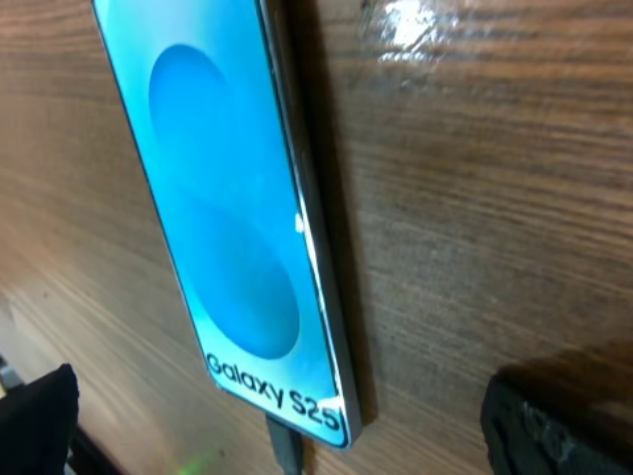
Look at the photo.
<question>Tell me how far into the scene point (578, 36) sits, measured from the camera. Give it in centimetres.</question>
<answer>around 6.6 cm</answer>
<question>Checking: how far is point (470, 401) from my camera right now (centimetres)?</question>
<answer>around 10.4 cm</answer>
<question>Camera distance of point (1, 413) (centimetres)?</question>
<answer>around 6.7 cm</answer>
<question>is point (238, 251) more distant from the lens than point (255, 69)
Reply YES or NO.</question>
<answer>YES</answer>
